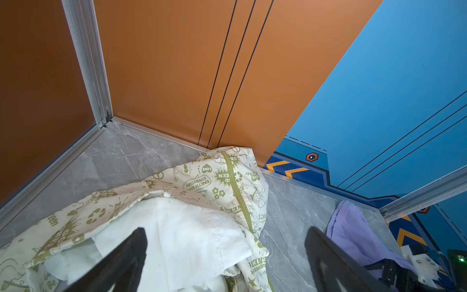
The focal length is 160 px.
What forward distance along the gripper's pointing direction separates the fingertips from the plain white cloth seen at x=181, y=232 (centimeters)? approx. 11.5 centimeters
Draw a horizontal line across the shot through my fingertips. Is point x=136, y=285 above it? no
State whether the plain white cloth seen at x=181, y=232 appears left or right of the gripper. left
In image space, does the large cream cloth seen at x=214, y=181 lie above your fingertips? yes
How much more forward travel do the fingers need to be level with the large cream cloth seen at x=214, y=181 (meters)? approx. 0.303 meters
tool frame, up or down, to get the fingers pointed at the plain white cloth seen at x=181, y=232 down
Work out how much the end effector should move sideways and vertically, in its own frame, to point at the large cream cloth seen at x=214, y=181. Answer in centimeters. left by 3.4 centimeters, then down by 20.8 centimeters
